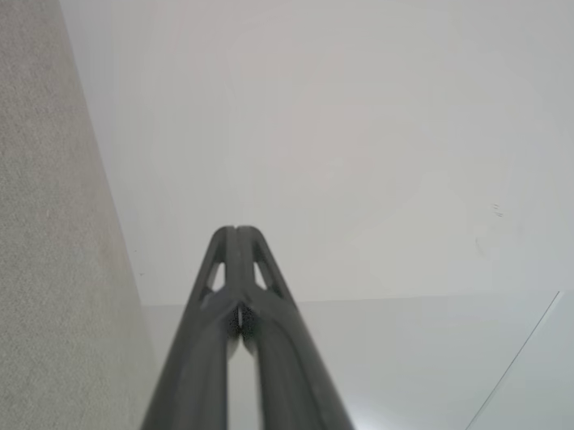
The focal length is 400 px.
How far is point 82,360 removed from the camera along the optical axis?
29.6cm

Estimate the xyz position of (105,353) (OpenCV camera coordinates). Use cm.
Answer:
(-16.2, 12.4, 34.7)

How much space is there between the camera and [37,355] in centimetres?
23.3

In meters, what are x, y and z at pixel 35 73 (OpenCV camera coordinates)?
(-0.163, -0.092, 0.229)

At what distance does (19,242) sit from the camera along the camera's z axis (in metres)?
0.213

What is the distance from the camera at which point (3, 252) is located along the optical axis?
7.83 inches

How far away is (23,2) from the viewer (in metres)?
0.218

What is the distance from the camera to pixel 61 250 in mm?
261

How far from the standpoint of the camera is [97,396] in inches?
12.95

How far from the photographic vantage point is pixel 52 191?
250 mm

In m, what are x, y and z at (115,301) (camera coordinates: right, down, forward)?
(-0.167, 0.085, 0.374)

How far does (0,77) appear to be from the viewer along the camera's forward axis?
0.639 ft

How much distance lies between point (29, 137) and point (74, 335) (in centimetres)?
14.8
